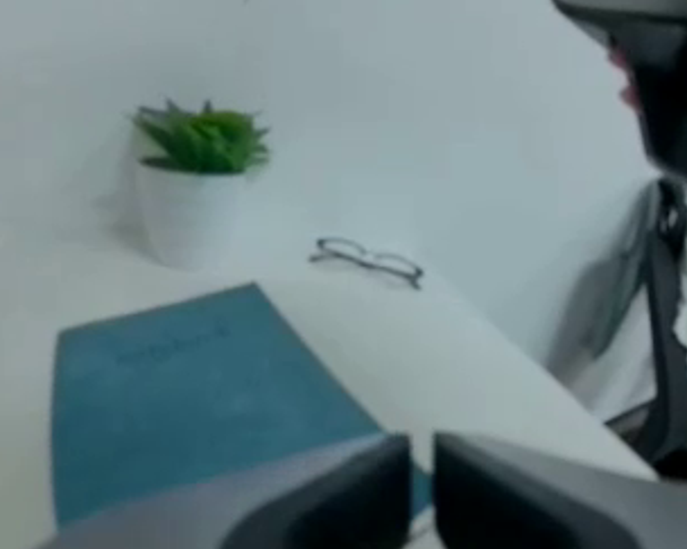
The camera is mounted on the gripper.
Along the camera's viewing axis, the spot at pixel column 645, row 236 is 53.2 centimetres out.
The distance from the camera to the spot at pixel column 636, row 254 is 61.3 centimetres.
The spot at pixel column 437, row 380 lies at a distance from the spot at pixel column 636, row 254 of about 69.8 centimetres.
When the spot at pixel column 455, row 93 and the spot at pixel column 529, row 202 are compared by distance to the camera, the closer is the spot at pixel column 455, row 93.
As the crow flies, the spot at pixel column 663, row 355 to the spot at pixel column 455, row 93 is 65.5 centimetres.
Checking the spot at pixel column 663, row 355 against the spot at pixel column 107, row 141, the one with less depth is the spot at pixel column 107, row 141.
